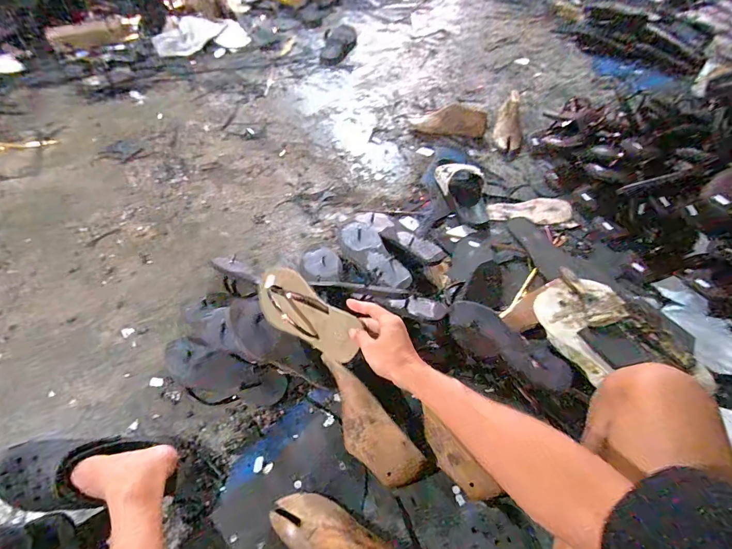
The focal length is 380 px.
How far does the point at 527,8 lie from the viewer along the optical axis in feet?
5.427

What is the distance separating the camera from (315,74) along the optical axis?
1332 mm

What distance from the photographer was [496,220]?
0.951m

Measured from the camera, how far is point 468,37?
4.890 feet

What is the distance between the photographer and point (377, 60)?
1.392 meters

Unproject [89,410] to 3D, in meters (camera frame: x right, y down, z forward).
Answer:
(-0.500, 0.247, 0.684)

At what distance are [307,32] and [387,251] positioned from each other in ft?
3.759

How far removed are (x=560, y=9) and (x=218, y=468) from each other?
6.831 feet

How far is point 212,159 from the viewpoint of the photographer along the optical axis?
1115 mm

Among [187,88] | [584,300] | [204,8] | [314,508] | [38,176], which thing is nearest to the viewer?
[314,508]

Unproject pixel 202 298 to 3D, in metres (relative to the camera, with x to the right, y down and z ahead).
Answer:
(-0.360, 0.052, 0.832)

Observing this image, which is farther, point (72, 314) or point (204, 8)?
point (204, 8)

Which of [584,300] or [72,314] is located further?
[72,314]

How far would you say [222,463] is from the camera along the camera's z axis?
64.7 centimetres

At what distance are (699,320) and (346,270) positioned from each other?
2.365 feet

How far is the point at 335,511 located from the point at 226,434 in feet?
0.783

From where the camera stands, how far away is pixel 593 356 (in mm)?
633

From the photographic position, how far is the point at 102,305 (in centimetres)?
83.6

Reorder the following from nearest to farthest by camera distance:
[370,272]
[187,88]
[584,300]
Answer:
[584,300] → [370,272] → [187,88]

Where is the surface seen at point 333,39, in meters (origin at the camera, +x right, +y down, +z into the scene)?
(-0.123, -0.899, 1.444)

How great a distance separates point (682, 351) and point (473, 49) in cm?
127.0

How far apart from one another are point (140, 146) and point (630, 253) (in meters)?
1.378

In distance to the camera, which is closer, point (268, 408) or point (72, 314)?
point (268, 408)
